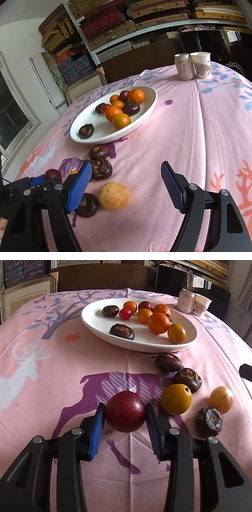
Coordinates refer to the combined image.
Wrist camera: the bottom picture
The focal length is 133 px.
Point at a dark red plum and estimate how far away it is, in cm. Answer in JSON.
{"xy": [126, 414], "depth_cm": 10.1}
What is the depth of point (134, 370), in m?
0.193
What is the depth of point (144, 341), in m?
0.234
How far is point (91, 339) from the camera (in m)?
0.232
